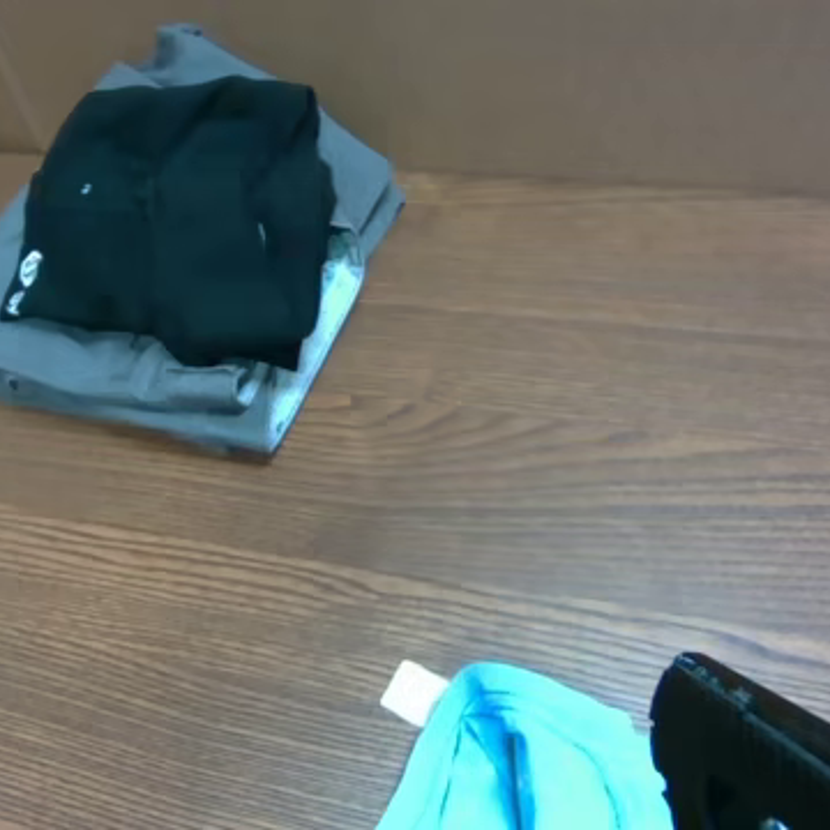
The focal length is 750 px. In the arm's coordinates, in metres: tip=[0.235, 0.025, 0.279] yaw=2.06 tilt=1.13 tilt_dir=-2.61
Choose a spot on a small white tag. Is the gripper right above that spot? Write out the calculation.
Small white tag: at (413, 692)
Spot straight below the gripper: below the picture
Offset right in the picture ~ 0.029 m
Offset up in the picture ~ 0.093 m
Picture right, in the arm's axes = (cos(yaw), sin(yaw)) = (cos(2.06), sin(2.06)) = (-0.470, 0.883)
Picture up, in the arm's axes = (-sin(yaw), cos(yaw)) = (-0.883, -0.470)
Move = offset right * picture right + offset up * picture up = 0.029 * (-0.470, 0.883) + 0.093 * (-0.883, -0.470) = (-0.096, -0.018) m
Goal = tip + move = (0.235, 0.025) + (-0.096, -0.018) = (0.139, 0.007) m
Distance to move = sqrt((-0.096)**2 + (-0.018)**2) = 0.098 m
Lined up (within 0.02 m)? 0.098 >= 0.02, so no
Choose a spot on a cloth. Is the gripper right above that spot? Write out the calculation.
Cloth: at (183, 192)
Spot straight below the gripper: below the picture
Offset right in the picture ~ -0.098 m
Offset up in the picture ~ 0.369 m
Picture right, in the arm's axes = (cos(yaw), sin(yaw)) = (cos(2.06), sin(2.06)) = (-0.470, 0.883)
Picture up, in the arm's axes = (-sin(yaw), cos(yaw)) = (-0.883, -0.470)
Move = offset right * picture right + offset up * picture up = -0.098 * (-0.470, 0.883) + 0.369 * (-0.883, -0.470) = (-0.280, -0.260) m
Goal = tip + move = (0.235, 0.025) + (-0.280, -0.260) = (-0.045, -0.235) m
Distance to move = sqrt((-0.280)**2 + (-0.260)**2) = 0.382 m
Lined up (within 0.02 m)? 0.382 >= 0.02, so no
